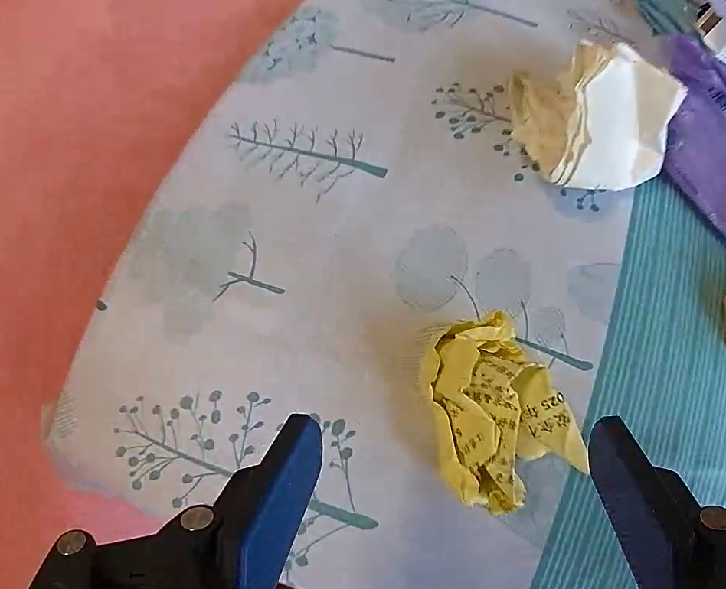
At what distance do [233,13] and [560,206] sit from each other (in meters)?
0.474

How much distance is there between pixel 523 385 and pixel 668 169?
17.5cm

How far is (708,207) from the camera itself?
0.724 feet

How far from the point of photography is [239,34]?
47.3cm

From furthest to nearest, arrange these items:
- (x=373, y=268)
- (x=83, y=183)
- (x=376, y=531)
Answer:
1. (x=83, y=183)
2. (x=373, y=268)
3. (x=376, y=531)

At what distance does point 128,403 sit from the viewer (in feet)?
0.720

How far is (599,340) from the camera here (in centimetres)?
21.5

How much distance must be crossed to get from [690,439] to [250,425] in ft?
0.733

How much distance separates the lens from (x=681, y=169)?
0.227 m

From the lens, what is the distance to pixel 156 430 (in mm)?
215

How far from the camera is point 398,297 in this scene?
0.229 m

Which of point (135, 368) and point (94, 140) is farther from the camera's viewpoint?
point (94, 140)

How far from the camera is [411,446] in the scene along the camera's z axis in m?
0.206

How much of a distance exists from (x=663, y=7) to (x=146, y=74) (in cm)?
53.2

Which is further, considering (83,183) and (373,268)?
(83,183)

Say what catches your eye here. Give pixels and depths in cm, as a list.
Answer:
- crumpled yellow paper (495, 406): 17.1 cm

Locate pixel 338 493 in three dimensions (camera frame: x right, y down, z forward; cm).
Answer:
(-1.3, 9.0, 20.1)

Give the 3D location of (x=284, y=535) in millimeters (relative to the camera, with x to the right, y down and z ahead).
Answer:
(-18, 50, 90)
